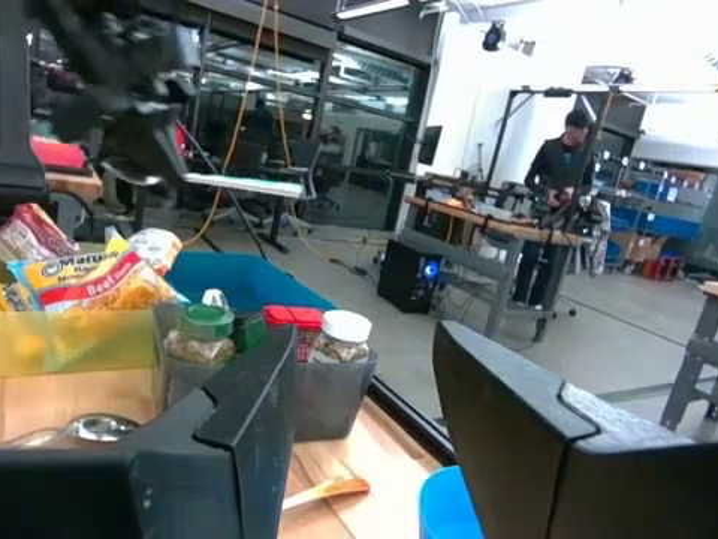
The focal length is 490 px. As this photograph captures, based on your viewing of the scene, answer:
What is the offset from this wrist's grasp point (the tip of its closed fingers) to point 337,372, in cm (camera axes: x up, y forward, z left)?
(-7.2, 31.7, 2.4)

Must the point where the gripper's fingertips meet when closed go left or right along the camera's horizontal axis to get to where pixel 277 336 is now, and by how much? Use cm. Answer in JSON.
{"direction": "left", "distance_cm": 2.0}

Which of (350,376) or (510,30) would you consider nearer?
(350,376)

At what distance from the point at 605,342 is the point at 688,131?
9.270 ft

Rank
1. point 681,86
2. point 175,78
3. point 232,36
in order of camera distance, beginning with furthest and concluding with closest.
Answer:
point 681,86, point 232,36, point 175,78

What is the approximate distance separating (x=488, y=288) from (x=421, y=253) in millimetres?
574

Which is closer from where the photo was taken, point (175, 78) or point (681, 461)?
point (681, 461)

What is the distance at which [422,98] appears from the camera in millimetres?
5448

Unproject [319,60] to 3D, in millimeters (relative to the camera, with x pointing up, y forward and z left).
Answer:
(1945, 4475, 374)

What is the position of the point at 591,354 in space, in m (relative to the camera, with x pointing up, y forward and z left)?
(-0.614, 3.621, -1.686)

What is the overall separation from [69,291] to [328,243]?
489.4cm

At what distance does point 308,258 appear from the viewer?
15.539 feet

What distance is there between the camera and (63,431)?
1.210 ft

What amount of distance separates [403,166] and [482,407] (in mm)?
5670

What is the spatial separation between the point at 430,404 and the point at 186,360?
7.186 feet

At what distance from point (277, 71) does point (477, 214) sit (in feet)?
7.527

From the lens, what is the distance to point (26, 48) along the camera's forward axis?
0.595m

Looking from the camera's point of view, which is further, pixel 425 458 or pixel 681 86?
pixel 681 86

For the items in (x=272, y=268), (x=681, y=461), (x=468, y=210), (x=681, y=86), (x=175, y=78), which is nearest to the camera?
(x=681, y=461)

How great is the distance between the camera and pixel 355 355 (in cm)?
43.9

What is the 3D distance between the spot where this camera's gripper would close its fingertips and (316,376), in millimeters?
322

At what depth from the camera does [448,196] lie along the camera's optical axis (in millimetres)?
3661

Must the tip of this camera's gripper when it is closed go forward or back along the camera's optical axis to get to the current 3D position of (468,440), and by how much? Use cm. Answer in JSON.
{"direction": "back", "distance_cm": 2.1}

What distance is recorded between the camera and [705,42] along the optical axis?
4571 millimetres

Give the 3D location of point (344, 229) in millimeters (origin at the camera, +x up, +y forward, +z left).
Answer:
(465, 5671, 175)

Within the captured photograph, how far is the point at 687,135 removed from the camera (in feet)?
17.222

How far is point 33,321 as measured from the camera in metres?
0.422
